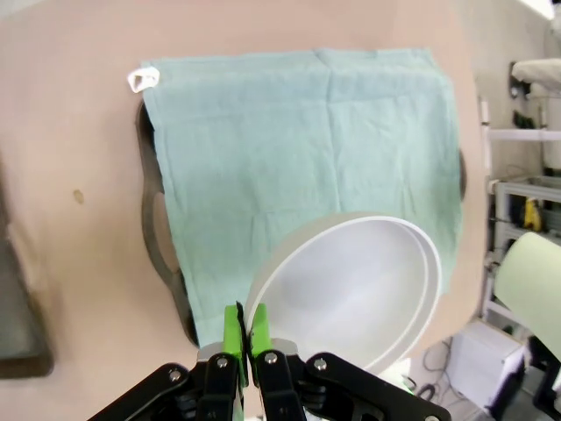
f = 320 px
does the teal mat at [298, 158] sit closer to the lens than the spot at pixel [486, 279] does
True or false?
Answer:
true
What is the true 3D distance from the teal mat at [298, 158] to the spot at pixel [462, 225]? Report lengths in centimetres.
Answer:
31.3 cm
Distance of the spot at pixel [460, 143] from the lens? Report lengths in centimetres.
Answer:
42.8 cm
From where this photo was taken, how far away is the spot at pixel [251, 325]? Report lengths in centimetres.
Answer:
12.6 cm
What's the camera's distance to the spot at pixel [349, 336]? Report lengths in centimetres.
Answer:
17.9 cm
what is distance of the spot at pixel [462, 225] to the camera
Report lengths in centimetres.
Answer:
45.8 cm
